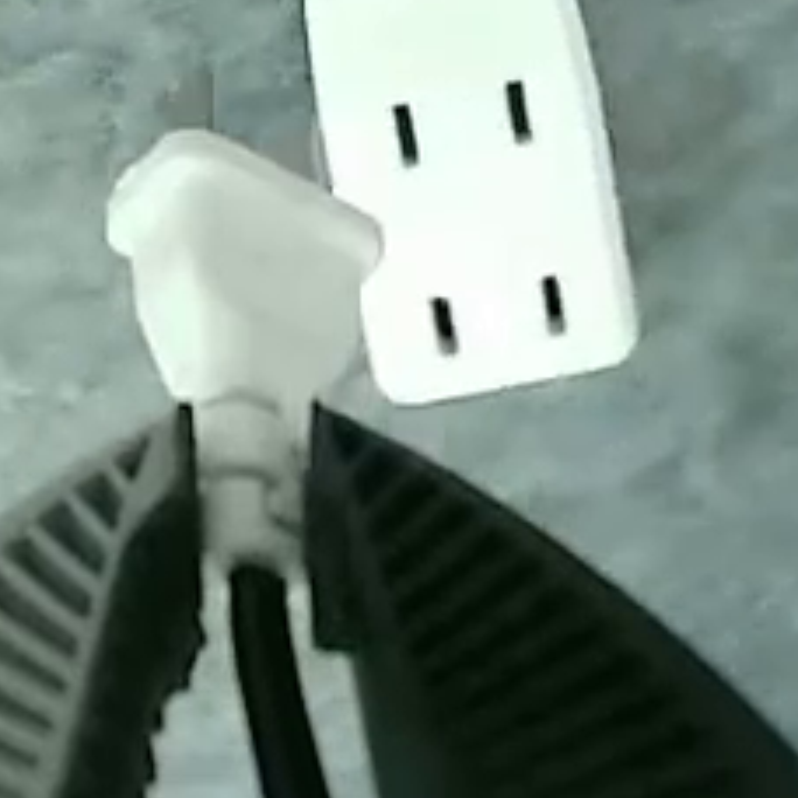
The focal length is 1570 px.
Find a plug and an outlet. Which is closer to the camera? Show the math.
Plug: pixel (243, 264), depth ≈ 13.7 cm
Outlet: pixel (467, 176), depth ≈ 16.8 cm
Comparison: 13.7 < 16.8
Closer to the camera: plug
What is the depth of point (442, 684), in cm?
9.4
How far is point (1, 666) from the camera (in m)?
0.095
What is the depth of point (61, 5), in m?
0.181
